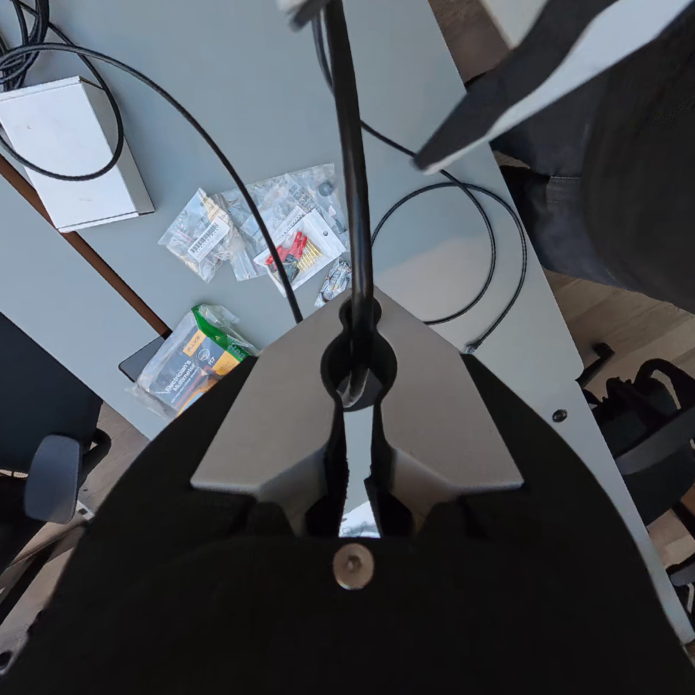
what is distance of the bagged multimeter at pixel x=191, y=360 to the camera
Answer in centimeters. about 58.8 centimeters
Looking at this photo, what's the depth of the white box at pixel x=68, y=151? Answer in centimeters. about 42.9 centimeters
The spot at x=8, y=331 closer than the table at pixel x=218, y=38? no
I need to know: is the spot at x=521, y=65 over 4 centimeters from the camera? yes
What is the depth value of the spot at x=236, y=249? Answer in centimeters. about 53.5 centimeters
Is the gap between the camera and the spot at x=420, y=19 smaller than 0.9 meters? yes
